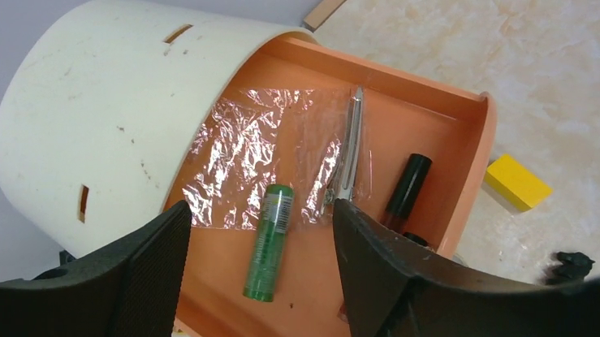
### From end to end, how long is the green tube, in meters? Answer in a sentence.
In real life, the green tube is about 0.067 m long.

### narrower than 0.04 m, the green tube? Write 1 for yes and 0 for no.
1

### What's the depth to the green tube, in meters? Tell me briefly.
The green tube sits 0.208 m from the camera.

